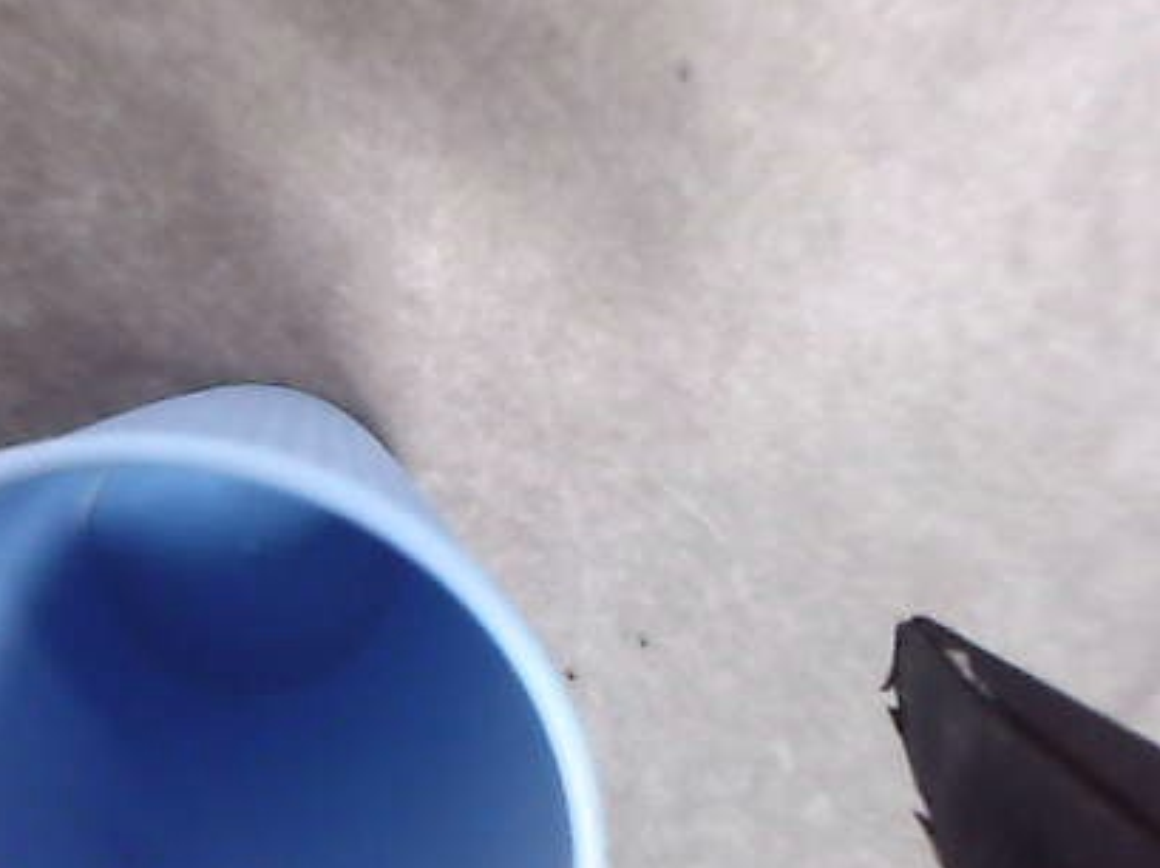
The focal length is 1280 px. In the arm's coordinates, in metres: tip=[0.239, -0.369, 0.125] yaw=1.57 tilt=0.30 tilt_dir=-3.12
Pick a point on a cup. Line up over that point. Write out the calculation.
Cup: at (222, 807)
Going straight down, the gripper lands at: (423, 490)
Offset right in the image ~ -0.030 m
Offset up in the image ~ -0.040 m
Image right, in the arm's axes = (cos(yaw), sin(yaw)) = (cos(1.57), sin(1.57)) = (0.001, 1.000)
Image up, in the arm's axes = (-sin(yaw), cos(yaw)) = (-1.000, 0.001)
Move = offset right * image right + offset up * image up = -0.030 * (0.001, 1.000) + (-0.040) * (-1.000, 0.001) = (0.040, -0.030) m
Goal = tip + move = (0.239, -0.369) + (0.040, -0.030) = (0.279, -0.399) m
Distance to move = sqrt(0.040**2 + (-0.030)**2) = 0.050 m
Already lined up (within 0.02 m)? 0.050 >= 0.02, so no
